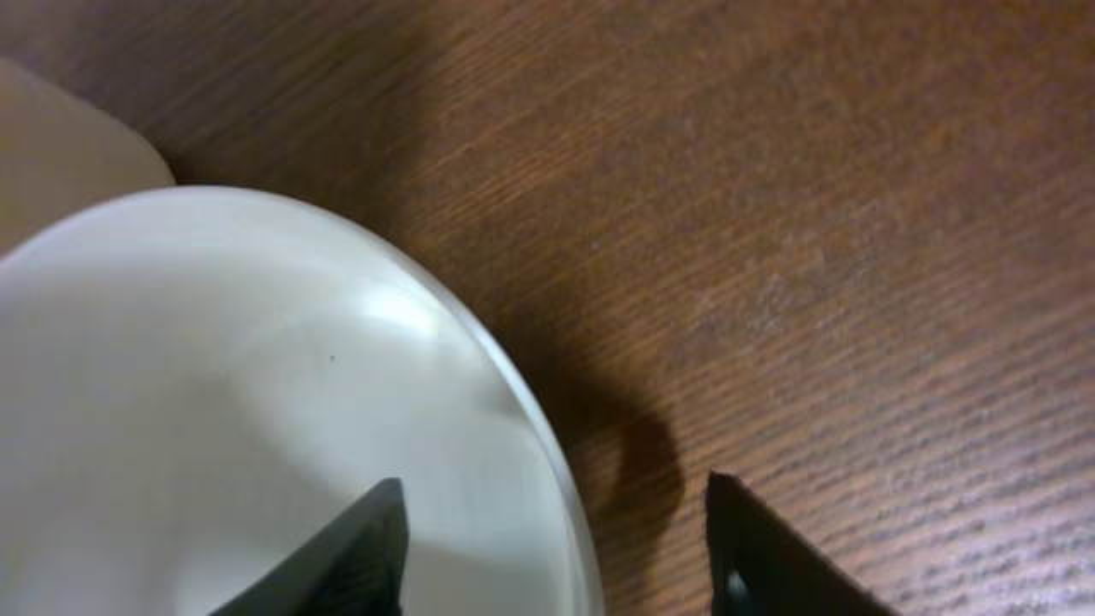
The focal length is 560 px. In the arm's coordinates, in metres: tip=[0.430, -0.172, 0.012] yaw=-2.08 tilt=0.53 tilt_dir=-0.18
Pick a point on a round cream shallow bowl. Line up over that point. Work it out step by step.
Round cream shallow bowl: at (248, 368)
Going straight down, the gripper lands at: (556, 487)
Offset right in the image ≈ -0.071 m
Offset up in the image ≈ 0.022 m
Image right, in the arm's axes = (cos(yaw), sin(yaw)) = (cos(-2.08), sin(-2.08)) = (-0.487, -0.873)
Image up, in the arm's axes = (-sin(yaw), cos(yaw)) = (0.873, -0.487)
Move = offset right × image right + offset up × image up = -0.071 × (-0.487, -0.873) + 0.022 × (0.873, -0.487) = (0.054, 0.051) m
Goal = tip + move = (0.430, -0.172) + (0.054, 0.051) = (0.484, -0.121) m
Distance to move = √(0.054² + 0.051²) = 0.074 m
Lined up before moving (within 0.02 m)? 0.074 ≥ 0.02, so no
